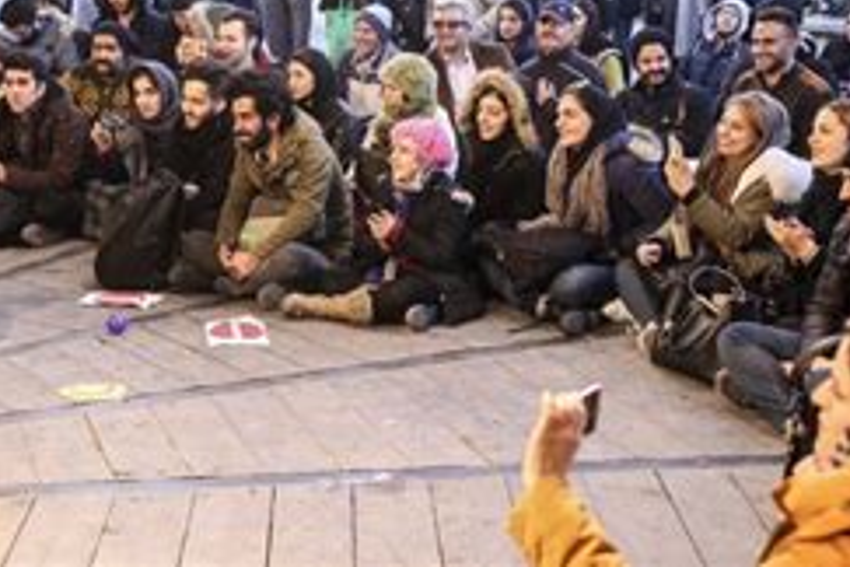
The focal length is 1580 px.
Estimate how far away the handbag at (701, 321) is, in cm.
482.4
